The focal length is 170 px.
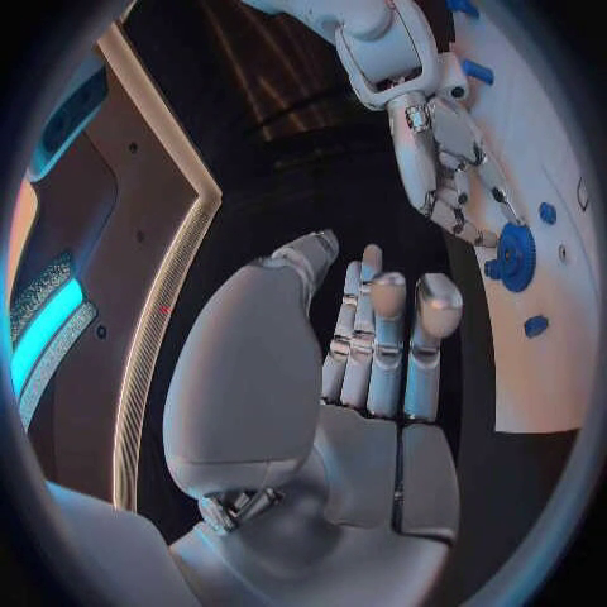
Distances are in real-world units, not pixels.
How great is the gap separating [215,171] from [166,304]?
102.4 centimetres

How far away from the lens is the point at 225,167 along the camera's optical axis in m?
1.295

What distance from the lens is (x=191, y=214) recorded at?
1081 millimetres

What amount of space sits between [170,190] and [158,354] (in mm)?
956

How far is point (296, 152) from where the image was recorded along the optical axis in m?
1.256

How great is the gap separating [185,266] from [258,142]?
1.087m

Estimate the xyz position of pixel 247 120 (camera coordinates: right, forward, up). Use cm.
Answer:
(-52.5, 114.7, 131.1)

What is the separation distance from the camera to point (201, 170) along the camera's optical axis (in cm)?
109.9

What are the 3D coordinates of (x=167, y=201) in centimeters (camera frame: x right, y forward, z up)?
(-101.9, 92.9, 59.8)

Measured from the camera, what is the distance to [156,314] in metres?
0.846

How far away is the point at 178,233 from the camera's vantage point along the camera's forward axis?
39.69 inches

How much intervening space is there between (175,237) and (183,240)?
74mm

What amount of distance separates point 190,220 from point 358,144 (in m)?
1.361

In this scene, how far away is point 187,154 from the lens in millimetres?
983

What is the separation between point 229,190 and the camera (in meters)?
1.394

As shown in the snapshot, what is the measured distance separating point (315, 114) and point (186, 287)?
140.8 cm

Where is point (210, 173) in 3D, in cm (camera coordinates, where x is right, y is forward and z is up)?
(-80.7, 115.9, 87.7)

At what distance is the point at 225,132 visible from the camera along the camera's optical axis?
1159 millimetres

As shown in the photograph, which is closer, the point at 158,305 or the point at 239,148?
the point at 158,305

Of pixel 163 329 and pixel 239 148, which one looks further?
pixel 239 148
